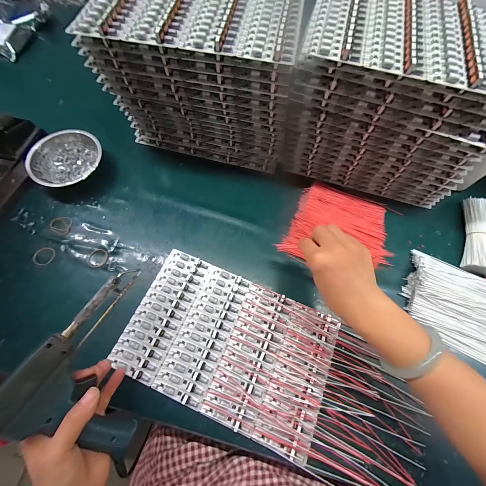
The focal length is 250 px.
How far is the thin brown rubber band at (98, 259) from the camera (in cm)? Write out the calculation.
Opposite edges: (86, 259), (108, 258)
True size ≈ 3.7 cm
Apparent size = √((108 − 86)² + (259 − 258)²) = 22 px
Depth = focal length × true size ÷ apparent size = 250 × 3.7 ÷ 22 = 42.0 cm
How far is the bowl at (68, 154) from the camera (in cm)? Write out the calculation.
Opposite edges: (25, 159), (101, 159)
True size ≈ 14.6 cm
Apparent size = 101 − 25 = 76 px
Depth = focal length × true size ÷ apparent size = 250 × 14.6 ÷ 76 = 48.0 cm
